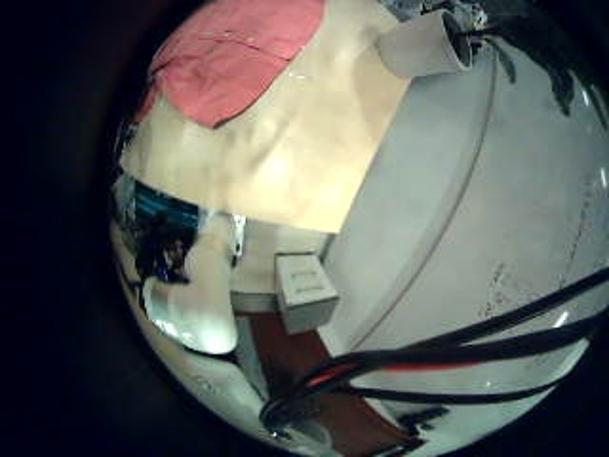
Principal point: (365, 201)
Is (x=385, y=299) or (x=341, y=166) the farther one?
(x=385, y=299)

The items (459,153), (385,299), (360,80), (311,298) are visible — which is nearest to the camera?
(360,80)

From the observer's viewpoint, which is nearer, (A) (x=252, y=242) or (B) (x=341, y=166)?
(B) (x=341, y=166)

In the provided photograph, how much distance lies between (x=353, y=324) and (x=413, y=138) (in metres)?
1.451

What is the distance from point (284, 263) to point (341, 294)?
54.0 centimetres

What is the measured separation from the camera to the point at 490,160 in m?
0.532

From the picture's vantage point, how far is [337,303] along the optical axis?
1051 millimetres

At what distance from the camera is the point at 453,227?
60.9 cm

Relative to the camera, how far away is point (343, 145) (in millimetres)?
359

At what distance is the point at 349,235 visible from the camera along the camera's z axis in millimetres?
1125

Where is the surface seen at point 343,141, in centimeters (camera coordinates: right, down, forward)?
(-5.7, -15.5, 35.5)

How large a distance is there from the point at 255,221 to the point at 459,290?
1.368 metres

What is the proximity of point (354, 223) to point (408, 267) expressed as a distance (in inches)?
20.87

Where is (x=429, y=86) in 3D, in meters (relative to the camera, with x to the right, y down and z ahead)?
(0.492, -0.883, 0.849)

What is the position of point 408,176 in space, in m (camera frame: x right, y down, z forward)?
(0.266, -0.156, 0.856)

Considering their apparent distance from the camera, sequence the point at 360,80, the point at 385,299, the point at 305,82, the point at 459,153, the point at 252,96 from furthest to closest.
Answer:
the point at 385,299 > the point at 459,153 > the point at 360,80 > the point at 305,82 > the point at 252,96

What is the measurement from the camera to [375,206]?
39.14 inches

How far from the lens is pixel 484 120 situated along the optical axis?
559mm

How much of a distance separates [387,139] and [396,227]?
0.665 metres

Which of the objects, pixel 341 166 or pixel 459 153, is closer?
pixel 341 166

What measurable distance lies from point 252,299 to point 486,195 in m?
2.141

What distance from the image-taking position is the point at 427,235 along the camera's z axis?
703 millimetres

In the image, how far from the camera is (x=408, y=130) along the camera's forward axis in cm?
92.2
